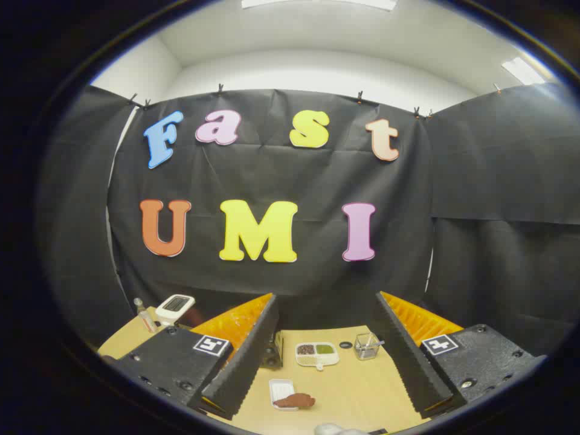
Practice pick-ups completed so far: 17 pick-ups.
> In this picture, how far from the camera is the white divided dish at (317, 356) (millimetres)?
Approximately 535 mm
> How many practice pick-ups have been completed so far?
17 pick-ups have been completed so far.
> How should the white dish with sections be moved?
Keep it level and move it slowly so that nothing inside spills out.
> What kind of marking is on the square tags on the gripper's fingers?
A blocky black-and-white pattern
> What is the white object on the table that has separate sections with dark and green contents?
It is a small divided dish.
